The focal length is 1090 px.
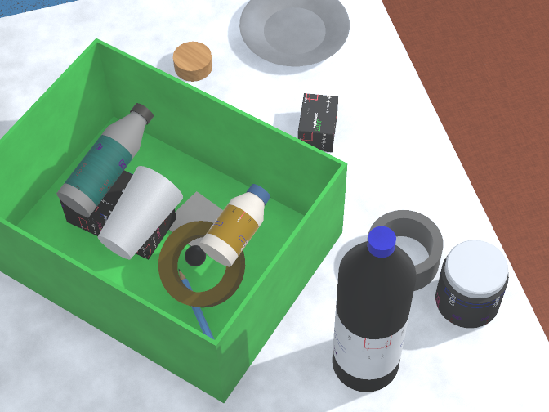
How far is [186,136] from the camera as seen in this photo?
5.114ft

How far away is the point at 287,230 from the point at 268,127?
0.582 ft

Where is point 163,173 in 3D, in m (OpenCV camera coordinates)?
(-0.160, -0.047, 1.581)

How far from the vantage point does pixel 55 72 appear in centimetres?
169.0

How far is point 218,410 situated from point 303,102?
1.562 ft

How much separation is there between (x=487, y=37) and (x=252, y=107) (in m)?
1.427

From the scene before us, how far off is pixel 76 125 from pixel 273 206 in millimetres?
303

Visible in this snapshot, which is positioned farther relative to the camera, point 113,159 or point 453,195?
point 453,195

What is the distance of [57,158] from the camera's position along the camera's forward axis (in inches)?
61.02

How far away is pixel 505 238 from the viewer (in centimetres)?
256.4

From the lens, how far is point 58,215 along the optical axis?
1.545 metres

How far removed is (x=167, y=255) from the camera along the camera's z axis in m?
1.447

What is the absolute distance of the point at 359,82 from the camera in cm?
167.1

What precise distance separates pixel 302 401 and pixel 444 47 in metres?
1.694

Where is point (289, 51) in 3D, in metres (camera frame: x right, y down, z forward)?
(0.024, -0.243, 1.702)

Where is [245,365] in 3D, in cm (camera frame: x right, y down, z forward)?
(-3.7, 20.5, 139.8)

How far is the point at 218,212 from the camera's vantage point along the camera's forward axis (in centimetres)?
154.0

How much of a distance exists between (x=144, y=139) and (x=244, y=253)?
9.80 inches

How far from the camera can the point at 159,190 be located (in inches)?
55.14

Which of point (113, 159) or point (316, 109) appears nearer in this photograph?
point (113, 159)
